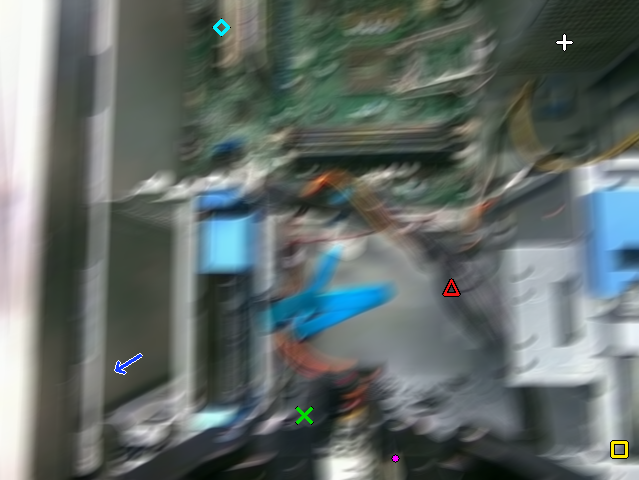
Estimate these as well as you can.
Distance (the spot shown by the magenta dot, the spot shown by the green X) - 41 mm
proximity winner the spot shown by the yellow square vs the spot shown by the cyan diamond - the spot shown by the yellow square
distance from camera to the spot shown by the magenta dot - 94 mm
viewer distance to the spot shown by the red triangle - 224 mm
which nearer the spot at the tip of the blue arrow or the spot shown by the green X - the spot shown by the green X
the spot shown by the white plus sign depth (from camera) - 263 mm
